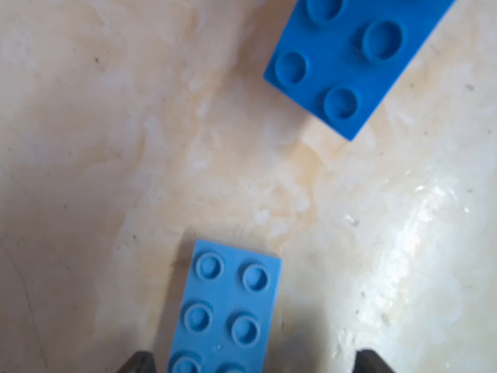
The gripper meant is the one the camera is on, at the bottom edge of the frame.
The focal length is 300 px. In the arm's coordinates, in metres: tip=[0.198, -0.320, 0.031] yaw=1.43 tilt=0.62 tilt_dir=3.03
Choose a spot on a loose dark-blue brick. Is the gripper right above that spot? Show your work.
Loose dark-blue brick: at (370, 26)
Spot straight below the gripper: (252, 363)
Gap right in the image ≈ 0.029 m
Gap up in the image ≈ 0.085 m
Image right, in the arm's axes = (cos(yaw), sin(yaw)) = (cos(1.43), sin(1.43)) = (0.140, 0.990)
Image up, in the arm's axes = (-sin(yaw), cos(yaw)) = (-0.990, 0.140)
Move = gap right × image right + gap up × image up = 0.029 × (0.140, 0.990) + 0.085 × (-0.990, 0.140) = (-0.080, 0.041) m
New position = tip + move = (0.198, -0.320) + (-0.080, 0.041) = (0.118, -0.279) m
Distance to move = √((-0.080)² + 0.041²) = 0.090 m
Lined up (within 0.02 m)? 0.090 ≥ 0.02, so no
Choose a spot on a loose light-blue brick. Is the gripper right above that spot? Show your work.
Loose light-blue brick: at (219, 350)
Spot straight below the gripper: (252, 363)
Gap right in the image ≈ -0.011 m
Gap up in the image ≈ 0.005 m
Image right, in the arm's axes = (cos(yaw), sin(yaw)) = (cos(1.43), sin(1.43)) = (0.140, 0.990)
Image up, in the arm's axes = (-sin(yaw), cos(yaw)) = (-0.990, 0.140)
Move = gap right × image right + gap up × image up = -0.011 × (0.140, 0.990) + 0.005 × (-0.990, 0.140) = (-0.006, -0.010) m
New position = tip + move = (0.198, -0.320) + (-0.006, -0.010) = (0.192, -0.330) m
Distance to move = √((-0.006)² + (-0.010)²) = 0.012 m
Lined up (within 0.02 m)? 0.012 < 0.02, so yes
